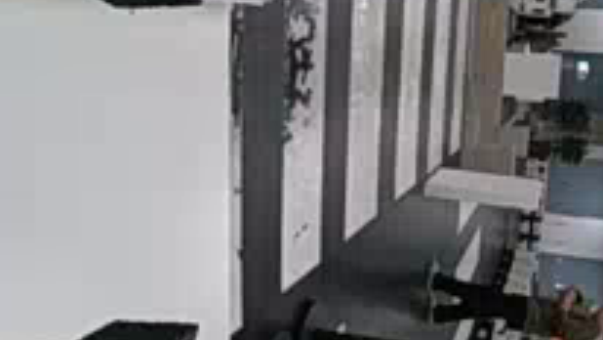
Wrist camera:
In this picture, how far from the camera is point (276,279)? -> 261cm
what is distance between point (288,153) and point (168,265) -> 202cm
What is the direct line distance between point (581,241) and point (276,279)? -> 1218cm
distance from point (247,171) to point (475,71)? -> 497cm
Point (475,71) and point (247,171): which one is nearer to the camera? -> Point (247,171)
